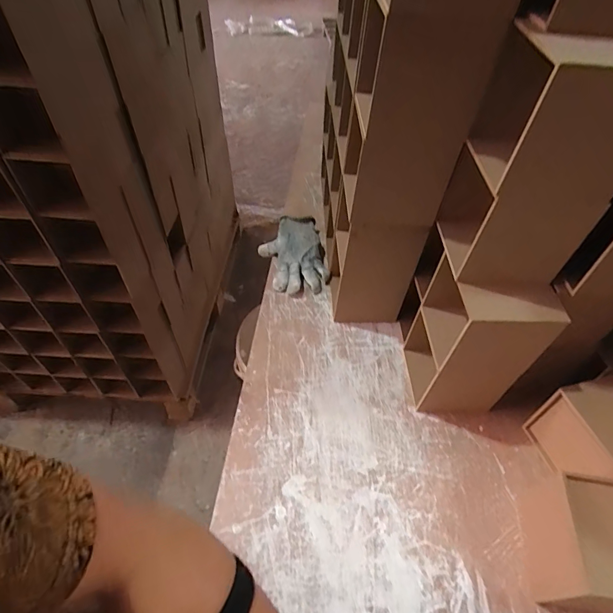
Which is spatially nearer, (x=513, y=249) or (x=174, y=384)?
(x=513, y=249)

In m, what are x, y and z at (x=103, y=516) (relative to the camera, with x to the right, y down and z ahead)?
(-0.115, 0.119, 0.225)

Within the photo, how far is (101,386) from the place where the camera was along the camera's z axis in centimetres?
117.7

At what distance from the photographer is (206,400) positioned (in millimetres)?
1320

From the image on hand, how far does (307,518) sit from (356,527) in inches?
2.38

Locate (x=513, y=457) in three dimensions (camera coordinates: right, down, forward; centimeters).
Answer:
(28.2, 20.6, 54.1)

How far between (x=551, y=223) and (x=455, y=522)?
37.5 cm

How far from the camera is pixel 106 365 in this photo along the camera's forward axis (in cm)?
108.6

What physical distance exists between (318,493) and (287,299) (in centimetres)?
32.8

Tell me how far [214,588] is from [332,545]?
25.2 centimetres

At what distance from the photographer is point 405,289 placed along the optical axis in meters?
0.636

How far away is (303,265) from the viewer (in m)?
0.736

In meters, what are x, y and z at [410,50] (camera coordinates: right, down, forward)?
(0.096, -0.237, 0.367)

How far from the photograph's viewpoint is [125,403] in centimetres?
132.0

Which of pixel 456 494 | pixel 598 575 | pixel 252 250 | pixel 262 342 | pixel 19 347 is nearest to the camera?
pixel 598 575

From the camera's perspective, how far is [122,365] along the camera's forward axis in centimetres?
108.7

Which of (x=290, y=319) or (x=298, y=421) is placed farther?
(x=290, y=319)

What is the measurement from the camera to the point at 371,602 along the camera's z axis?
1.419 ft

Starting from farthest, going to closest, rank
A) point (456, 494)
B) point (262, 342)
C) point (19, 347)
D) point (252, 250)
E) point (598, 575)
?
1. point (252, 250)
2. point (19, 347)
3. point (262, 342)
4. point (456, 494)
5. point (598, 575)

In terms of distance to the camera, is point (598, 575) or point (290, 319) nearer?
point (598, 575)

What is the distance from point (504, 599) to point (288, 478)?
274 mm

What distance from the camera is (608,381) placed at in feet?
1.676

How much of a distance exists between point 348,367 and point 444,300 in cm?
18.3
